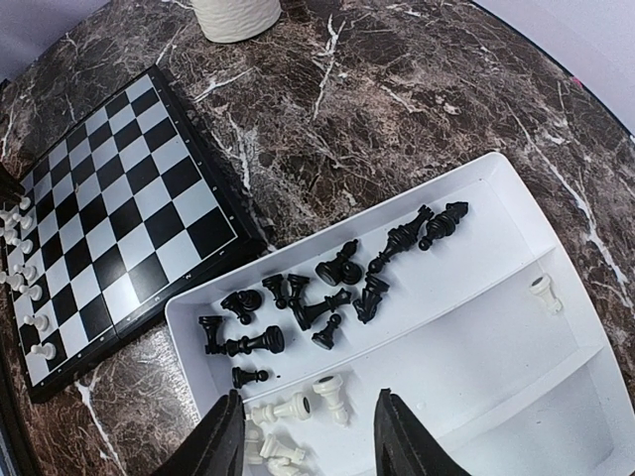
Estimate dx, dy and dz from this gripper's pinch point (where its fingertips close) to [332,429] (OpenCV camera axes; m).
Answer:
(0.016, 0.077, 0.110)

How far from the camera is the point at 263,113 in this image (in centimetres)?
30.5

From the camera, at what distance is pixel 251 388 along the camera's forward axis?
22.1 cm

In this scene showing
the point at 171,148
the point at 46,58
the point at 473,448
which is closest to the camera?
the point at 473,448

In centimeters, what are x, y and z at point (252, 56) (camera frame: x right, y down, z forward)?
(-6.2, -20.3, 33.8)

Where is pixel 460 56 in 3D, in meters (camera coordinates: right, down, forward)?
(0.160, -0.192, 0.298)

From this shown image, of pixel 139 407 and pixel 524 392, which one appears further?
pixel 139 407

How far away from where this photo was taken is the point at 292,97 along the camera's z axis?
306 millimetres

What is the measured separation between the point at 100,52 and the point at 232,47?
0.855ft

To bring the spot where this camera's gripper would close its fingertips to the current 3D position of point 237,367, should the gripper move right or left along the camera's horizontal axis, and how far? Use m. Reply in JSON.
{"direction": "left", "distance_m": 0.049}

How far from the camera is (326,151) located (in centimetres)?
27.9

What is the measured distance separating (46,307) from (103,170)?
0.148m

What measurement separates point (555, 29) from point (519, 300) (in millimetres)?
328

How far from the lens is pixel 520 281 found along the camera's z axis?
21.6 cm

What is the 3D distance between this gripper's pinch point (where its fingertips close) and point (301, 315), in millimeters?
125

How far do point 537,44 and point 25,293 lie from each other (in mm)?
621

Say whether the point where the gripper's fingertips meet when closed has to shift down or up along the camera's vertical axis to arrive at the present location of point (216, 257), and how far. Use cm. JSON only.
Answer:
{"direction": "up", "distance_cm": 3.8}

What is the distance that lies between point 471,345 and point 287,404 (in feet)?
0.430

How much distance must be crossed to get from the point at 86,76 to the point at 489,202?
0.545 metres

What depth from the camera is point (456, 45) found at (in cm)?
30.4

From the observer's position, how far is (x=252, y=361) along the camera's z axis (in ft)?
0.748

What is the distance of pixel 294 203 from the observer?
26.7 cm

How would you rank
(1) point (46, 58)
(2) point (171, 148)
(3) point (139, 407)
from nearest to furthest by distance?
1. (3) point (139, 407)
2. (2) point (171, 148)
3. (1) point (46, 58)

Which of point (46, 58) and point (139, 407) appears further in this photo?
point (46, 58)

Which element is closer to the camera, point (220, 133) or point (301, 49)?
point (220, 133)

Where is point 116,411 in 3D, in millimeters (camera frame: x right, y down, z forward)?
(-161, 145, 230)

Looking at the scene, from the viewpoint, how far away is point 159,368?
238 millimetres
